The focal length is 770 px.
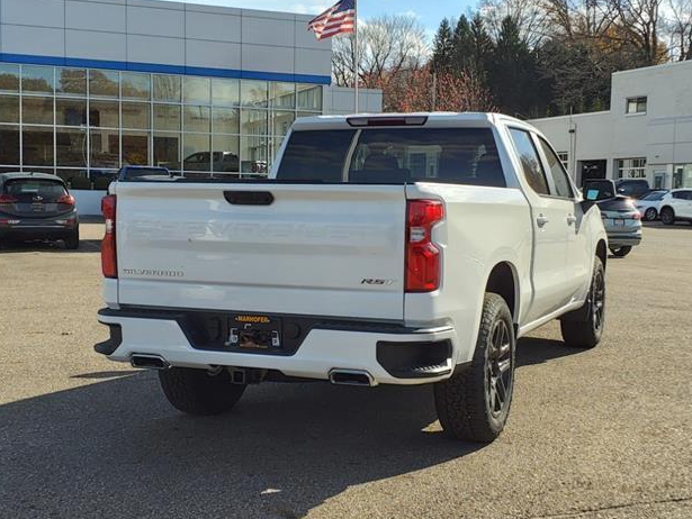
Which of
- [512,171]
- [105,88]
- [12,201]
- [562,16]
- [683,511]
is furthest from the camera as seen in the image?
[562,16]

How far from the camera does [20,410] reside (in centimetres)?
549

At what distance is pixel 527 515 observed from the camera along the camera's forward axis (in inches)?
147

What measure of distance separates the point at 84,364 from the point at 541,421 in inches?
155

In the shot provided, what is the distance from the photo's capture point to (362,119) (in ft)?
19.2

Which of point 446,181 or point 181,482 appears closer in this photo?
point 181,482

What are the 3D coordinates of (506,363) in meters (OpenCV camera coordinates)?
(1.01, 0.65, 4.86)

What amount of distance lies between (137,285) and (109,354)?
1.42 feet

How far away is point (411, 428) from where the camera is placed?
506 centimetres

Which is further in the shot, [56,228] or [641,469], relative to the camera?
[56,228]

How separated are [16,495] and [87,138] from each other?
1108 inches

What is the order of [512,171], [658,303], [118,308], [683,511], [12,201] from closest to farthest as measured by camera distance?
[683,511]
[118,308]
[512,171]
[658,303]
[12,201]

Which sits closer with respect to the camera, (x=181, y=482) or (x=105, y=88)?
(x=181, y=482)

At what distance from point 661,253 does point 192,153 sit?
63.5ft

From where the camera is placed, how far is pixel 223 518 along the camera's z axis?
12.2ft

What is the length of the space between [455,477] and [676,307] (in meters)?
6.94

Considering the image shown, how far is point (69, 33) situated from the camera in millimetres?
29120

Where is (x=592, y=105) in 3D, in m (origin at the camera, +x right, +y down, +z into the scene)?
(21.29, -13.37, 66.65)

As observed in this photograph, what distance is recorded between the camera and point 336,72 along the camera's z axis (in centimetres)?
7354

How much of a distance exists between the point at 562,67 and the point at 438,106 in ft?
46.3

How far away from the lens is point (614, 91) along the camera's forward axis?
49609mm

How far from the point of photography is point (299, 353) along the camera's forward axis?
4.00 meters

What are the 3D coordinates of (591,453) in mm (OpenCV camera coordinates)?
(1455, 1151, 4578)
